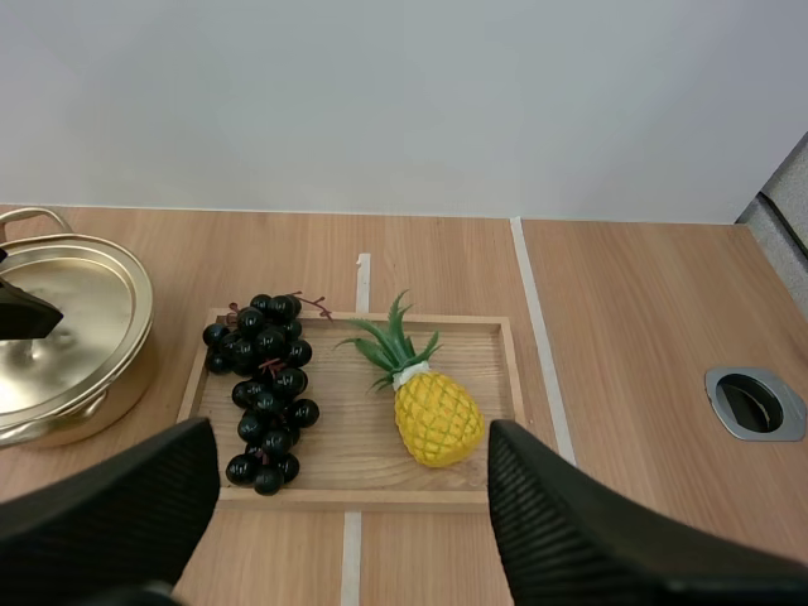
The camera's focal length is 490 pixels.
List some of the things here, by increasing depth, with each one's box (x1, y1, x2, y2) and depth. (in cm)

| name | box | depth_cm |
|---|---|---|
| gold metal pot | [0, 208, 157, 448] | 32.4 |
| yellow toy pineapple | [343, 293, 485, 467] | 32.6 |
| wooden tray | [178, 312, 525, 511] | 36.8 |

